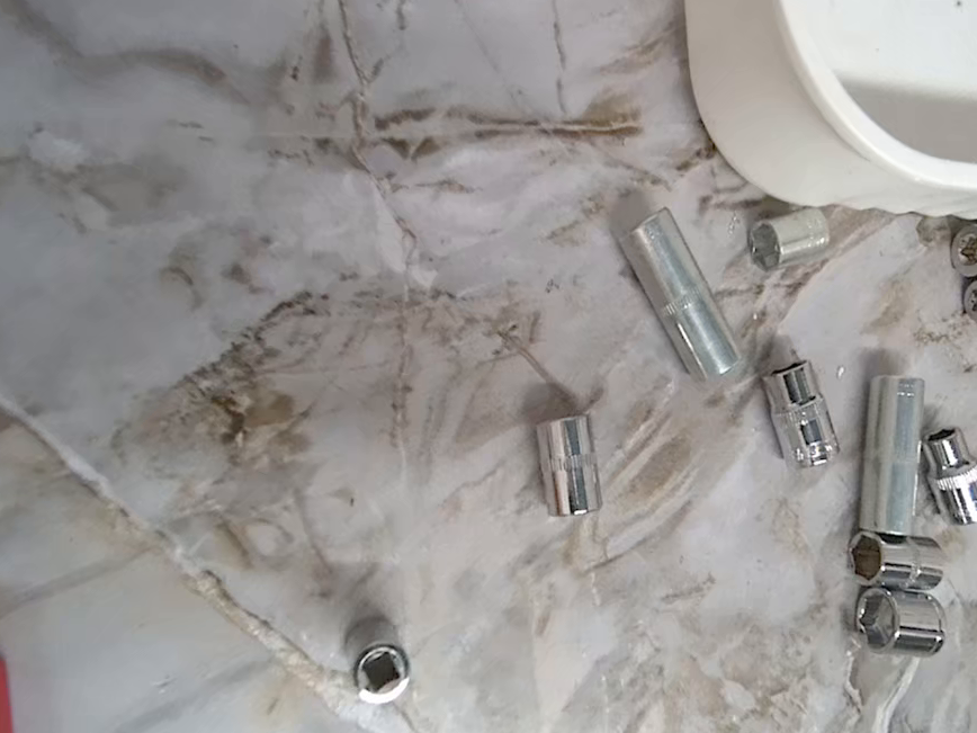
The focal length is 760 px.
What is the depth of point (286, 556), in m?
0.193
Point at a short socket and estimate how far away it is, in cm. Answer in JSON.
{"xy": [789, 389], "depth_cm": 23.1}
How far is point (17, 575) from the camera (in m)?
0.174
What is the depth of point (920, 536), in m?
0.248
